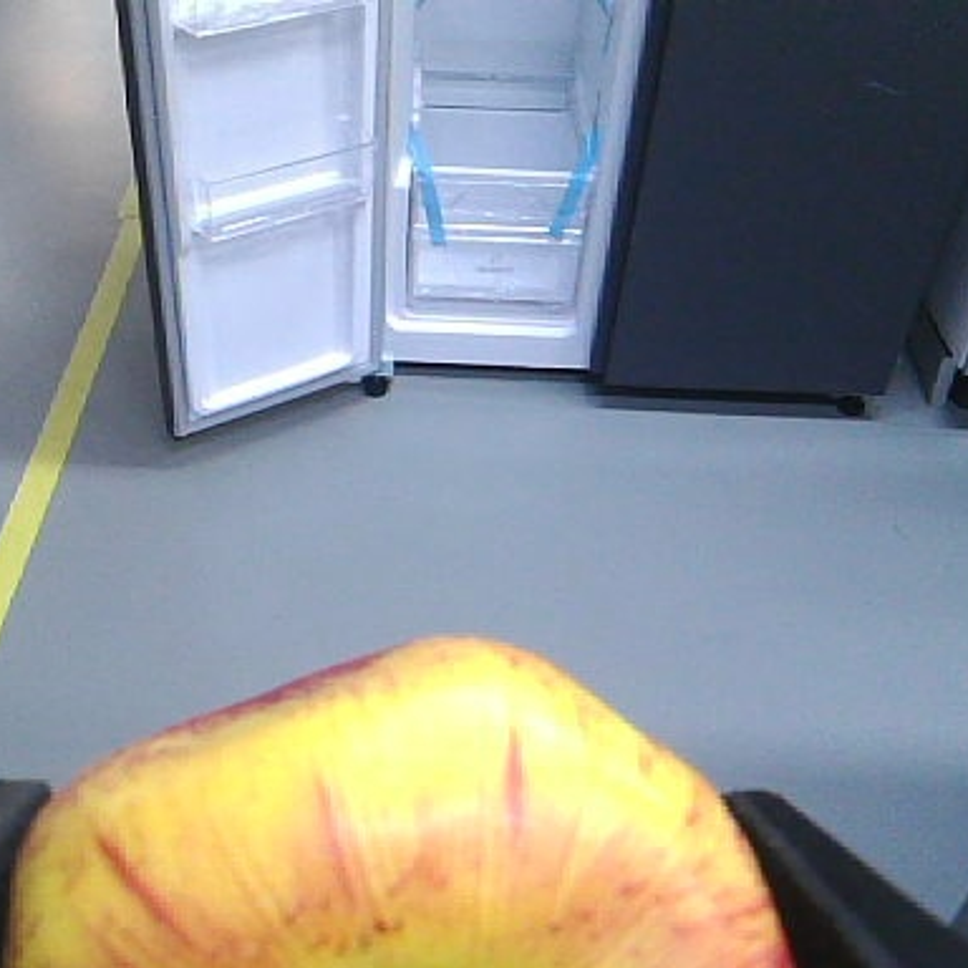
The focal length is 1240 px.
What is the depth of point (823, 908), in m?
0.09
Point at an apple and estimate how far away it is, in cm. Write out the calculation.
Pixel: (397, 933)
Edges: (11, 923), (780, 923)
Size in the image = 780 - 11 = 769 px
True size ≈ 6.0 cm
Depth = focal length × true size / size in the image = 1240 × 6.0 / 769 = 9.7 cm
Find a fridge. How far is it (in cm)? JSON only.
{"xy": [379, 177], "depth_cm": 183.5}
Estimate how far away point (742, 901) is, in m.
0.10
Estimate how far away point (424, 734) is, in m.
0.09
